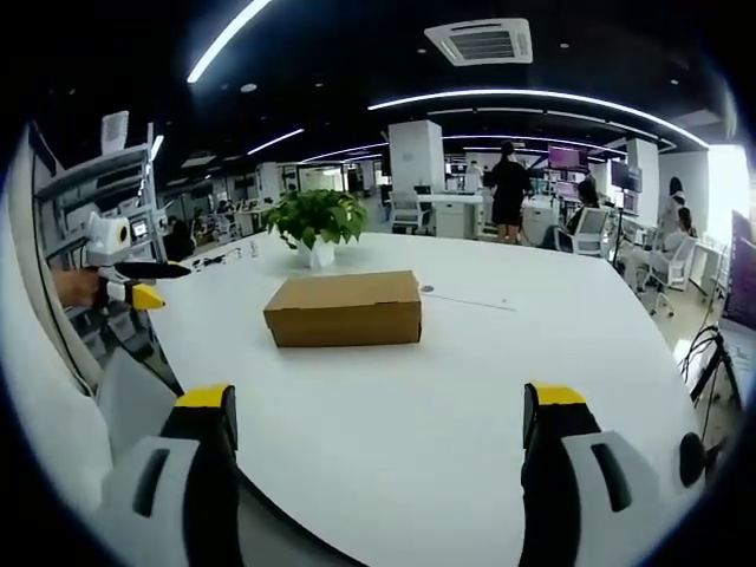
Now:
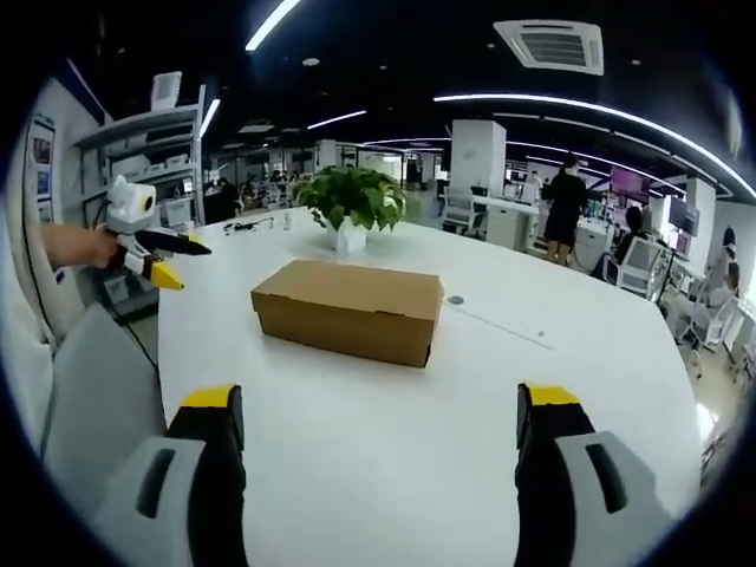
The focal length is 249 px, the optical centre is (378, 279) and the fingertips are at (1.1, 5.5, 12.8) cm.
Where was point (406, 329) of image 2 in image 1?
[399, 315]
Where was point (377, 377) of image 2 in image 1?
[381, 358]
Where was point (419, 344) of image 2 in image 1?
[411, 324]
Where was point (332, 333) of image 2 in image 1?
[340, 330]
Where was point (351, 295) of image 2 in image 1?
[350, 296]
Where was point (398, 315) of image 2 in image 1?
[393, 303]
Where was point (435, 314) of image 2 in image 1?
[419, 298]
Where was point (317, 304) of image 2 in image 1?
[324, 308]
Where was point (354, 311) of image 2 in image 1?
[357, 307]
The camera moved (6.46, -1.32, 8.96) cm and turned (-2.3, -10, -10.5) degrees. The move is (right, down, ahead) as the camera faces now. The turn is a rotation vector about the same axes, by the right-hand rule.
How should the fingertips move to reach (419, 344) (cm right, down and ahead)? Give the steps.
Same point in image 1: (411, 324)
Lens distortion: small
Corrected for the turn = (411, 324) rotated by (2.3, 10, 10.5) degrees = (448, 325)
Shift in x = 448 − 419 = 29 px
Pixels from centre = 448 − 378 = 70 px
Depth = (focal length × move right − pixels from centre × move ahead) ÷ shift = (249 × 6.46 − 70 × 8.96) ÷ 29 = (1608.54 − 627.2) ÷ 29 = 981.34 ÷ 29 = 33.8 cm
Right of the camera ≈ 5.8 cm
Down from the camera ≈ 9.1 cm
From the fingertips = (right, down, depth) − fingertips = (5.8, 9.1, 33.8) − (1.1, 5.5, 12.8) = (4.7, 3.6, 21.0) cm
Would closing now pinch that exact spot? no
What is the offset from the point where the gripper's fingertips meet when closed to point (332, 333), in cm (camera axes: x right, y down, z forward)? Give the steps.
Same point in image 1: (340, 330)
Lens distortion: small
Corrected for the turn = (340, 330) rotated by (2.3, 10, 10.5) degrees = (376, 315)
Shift in x = 376 − 332 = 44 px
Pixels from centre = 376 − 378 = -2 px
Depth = (focal length × move right − pixels from centre × move ahead) ÷ shift = (249 × 6.46 − (-2) × 8.96) ÷ 44 = (1608.54 − (-17.92)) ÷ 44 = 1626.46 ÷ 44 = 37.0 cm
Right of the camera ≈ -7.1 cm
Down from the camera ≈ 8.3 cm
From the fingertips = (right, down, depth) − fingertips = (-7.1, 8.3, 37.0) − (1.1, 5.5, 12.8) = (-8.2, 2.8, 24.2) cm
Would closing now pinch that exact spot? no
